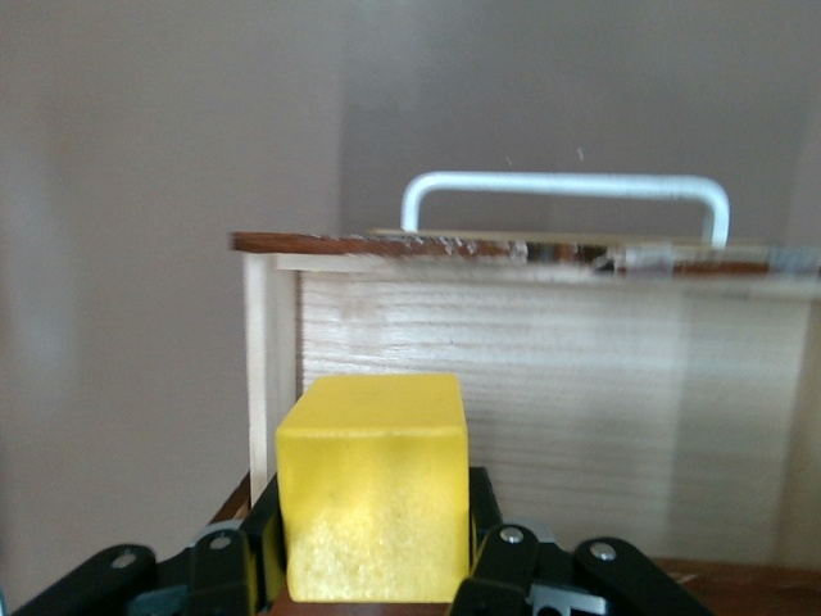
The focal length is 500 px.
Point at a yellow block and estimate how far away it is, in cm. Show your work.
Position in the image: (372, 448)
Opposite edges: (279, 490), (467, 487)
Size in pixels = √((467 - 279)² + (490 - 487)²) = 188 px
Physical size ≈ 4.9 cm
Distance = focal length · physical size / size in pixels = 500 · 4.9 / 188 = 13.0 cm
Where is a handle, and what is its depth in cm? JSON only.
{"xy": [706, 191], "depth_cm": 24.9}
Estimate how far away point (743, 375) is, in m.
0.29
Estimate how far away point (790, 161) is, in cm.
37.5
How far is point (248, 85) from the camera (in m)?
0.40
